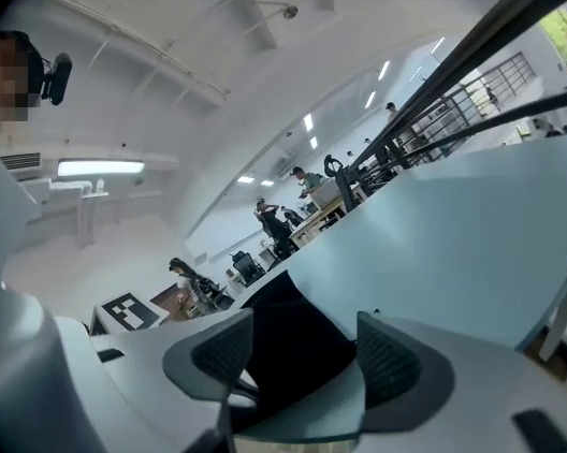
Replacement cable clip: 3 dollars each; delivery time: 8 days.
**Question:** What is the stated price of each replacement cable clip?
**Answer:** 3 dollars

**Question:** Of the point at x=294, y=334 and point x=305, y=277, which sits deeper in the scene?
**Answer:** point x=305, y=277

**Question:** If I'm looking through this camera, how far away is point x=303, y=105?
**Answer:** 2.25 m

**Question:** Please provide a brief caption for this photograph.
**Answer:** A tilted wide-angle view from a gripper shows a white-walled workspace with several people in the background.

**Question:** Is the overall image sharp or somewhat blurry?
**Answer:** Somewhat blurry

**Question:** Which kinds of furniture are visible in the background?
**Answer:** Office chairs and tables

